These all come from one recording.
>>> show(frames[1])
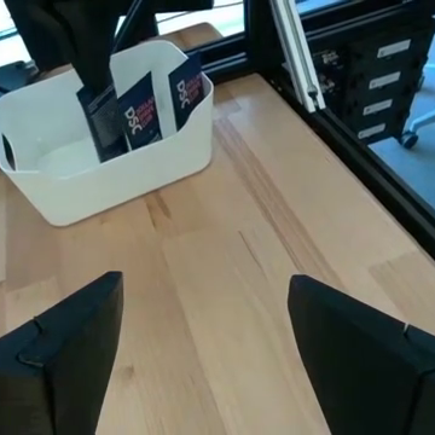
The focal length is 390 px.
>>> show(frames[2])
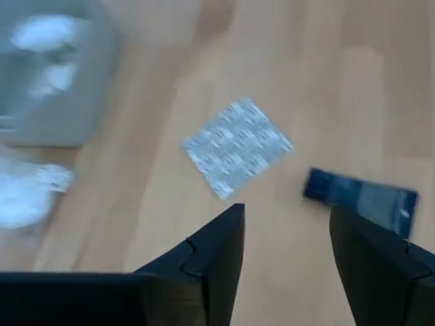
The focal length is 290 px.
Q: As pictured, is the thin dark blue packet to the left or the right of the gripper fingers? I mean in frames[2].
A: right
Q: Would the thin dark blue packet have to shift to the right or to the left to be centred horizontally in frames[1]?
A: right
